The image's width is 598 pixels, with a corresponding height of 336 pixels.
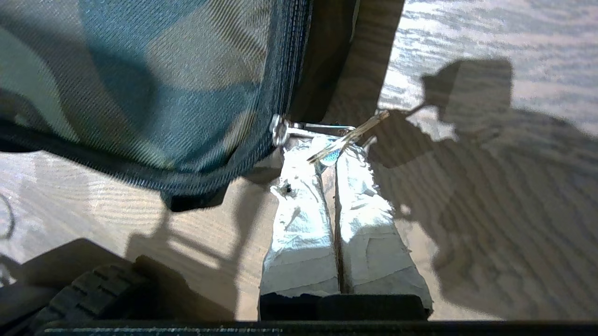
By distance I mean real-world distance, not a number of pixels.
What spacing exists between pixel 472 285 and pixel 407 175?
0.403 ft

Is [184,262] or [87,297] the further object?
[184,262]

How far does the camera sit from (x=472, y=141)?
249 mm

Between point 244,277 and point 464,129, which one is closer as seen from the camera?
point 464,129

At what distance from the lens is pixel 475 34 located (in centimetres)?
22.8

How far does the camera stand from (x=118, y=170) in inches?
5.53

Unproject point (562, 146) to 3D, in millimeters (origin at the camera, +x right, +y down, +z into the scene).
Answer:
(202, -18, 232)

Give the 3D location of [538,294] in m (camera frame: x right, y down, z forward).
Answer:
(0.211, 0.111, 0.266)

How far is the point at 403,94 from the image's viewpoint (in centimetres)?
25.4

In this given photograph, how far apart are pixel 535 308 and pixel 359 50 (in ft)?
0.92

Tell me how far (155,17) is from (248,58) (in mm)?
44

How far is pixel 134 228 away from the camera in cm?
39.4

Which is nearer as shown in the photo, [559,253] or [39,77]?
[39,77]

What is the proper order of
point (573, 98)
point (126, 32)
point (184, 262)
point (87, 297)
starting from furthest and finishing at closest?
1. point (184, 262)
2. point (87, 297)
3. point (573, 98)
4. point (126, 32)

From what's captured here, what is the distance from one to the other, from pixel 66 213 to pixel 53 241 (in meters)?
0.07

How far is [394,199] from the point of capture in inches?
11.05

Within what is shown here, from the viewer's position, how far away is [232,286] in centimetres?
37.1

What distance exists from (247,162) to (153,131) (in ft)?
0.16

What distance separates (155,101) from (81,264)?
17.88 inches

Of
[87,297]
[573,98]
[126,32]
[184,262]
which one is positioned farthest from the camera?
[184,262]

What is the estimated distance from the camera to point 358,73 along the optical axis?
260 mm

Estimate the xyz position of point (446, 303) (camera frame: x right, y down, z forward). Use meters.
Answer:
(0.143, 0.131, 0.294)

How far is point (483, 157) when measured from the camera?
249mm
